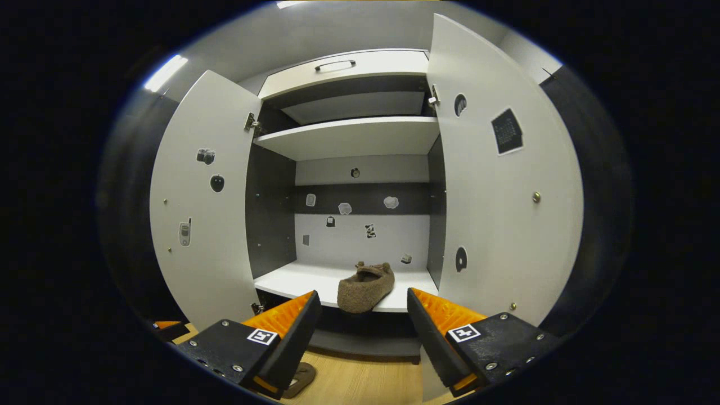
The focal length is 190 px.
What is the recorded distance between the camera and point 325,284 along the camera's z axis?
442mm

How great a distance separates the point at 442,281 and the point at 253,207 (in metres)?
0.490

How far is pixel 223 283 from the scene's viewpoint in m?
0.276

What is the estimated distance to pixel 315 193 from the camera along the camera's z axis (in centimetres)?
64.6

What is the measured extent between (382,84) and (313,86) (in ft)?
0.616

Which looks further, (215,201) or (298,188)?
(298,188)

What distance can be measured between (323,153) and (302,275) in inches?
18.06

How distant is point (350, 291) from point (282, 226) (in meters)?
0.392

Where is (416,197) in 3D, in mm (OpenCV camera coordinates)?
(186, -38, 579)

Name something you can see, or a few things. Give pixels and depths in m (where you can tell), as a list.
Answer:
- fuzzy brown shoe [365,288]: 0.290 m
- floor slipper [298,379]

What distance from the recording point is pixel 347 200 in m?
0.624

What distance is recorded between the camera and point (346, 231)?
2.043ft

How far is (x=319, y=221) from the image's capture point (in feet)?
2.104

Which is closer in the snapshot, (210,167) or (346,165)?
(210,167)

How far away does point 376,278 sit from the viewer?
36.6 centimetres

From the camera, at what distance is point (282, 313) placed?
0.318 feet

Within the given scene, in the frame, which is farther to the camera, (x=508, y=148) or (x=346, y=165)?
(x=346, y=165)

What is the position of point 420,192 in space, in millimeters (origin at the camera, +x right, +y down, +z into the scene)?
(200, -57, 576)
